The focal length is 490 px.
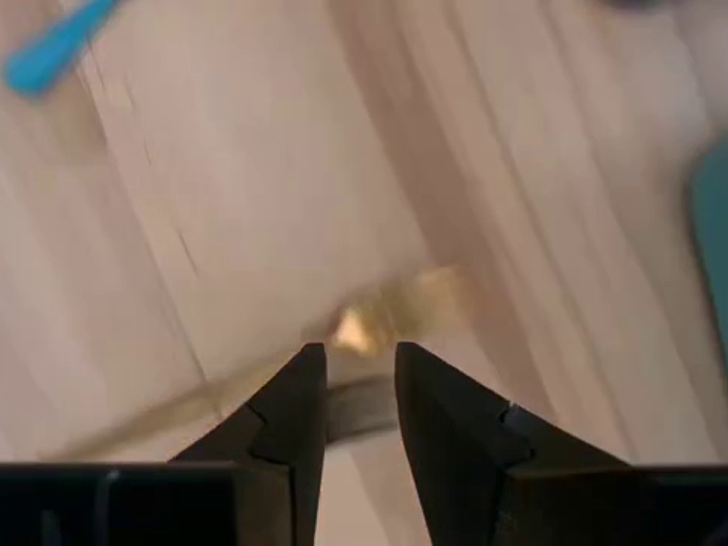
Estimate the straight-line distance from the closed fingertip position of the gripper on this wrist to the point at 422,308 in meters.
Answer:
0.114

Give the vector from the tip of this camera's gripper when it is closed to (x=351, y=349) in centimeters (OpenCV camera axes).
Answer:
(-0.7, 1.5, 10.7)

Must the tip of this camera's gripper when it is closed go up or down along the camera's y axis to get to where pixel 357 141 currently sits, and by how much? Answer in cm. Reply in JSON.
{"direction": "up", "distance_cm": 7.6}

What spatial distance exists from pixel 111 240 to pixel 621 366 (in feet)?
0.766

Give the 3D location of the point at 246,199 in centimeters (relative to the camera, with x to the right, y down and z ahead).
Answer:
(-5.1, -3.2, 21.0)

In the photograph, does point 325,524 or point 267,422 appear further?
point 325,524

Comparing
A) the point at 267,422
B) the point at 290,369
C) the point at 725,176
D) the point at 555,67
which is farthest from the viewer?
the point at 555,67

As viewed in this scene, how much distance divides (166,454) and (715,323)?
0.253 m

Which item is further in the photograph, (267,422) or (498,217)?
(498,217)

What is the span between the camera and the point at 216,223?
8.22 inches

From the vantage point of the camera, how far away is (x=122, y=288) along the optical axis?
0.204m

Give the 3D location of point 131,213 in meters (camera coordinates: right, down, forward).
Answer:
(-0.101, -0.026, 0.204)

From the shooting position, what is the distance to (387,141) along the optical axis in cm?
21.7

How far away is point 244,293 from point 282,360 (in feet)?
0.110

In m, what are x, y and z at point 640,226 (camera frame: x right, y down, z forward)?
(0.123, -0.021, 0.231)

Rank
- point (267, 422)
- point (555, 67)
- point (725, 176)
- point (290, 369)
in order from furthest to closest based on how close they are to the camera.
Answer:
point (555, 67) → point (725, 176) → point (290, 369) → point (267, 422)

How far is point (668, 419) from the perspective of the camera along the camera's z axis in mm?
235

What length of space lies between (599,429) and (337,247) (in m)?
0.145

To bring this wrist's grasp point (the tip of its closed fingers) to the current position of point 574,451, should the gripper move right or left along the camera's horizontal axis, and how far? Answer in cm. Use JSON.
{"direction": "right", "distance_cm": 2.6}

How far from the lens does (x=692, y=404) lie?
9.28 inches

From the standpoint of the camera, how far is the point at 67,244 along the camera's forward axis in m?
0.201

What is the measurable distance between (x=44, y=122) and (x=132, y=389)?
0.122 m

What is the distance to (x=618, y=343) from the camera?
231mm

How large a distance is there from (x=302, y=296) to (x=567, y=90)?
149mm

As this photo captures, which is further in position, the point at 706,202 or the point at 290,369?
the point at 706,202

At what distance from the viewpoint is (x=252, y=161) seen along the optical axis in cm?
21.0

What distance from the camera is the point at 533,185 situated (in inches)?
8.86
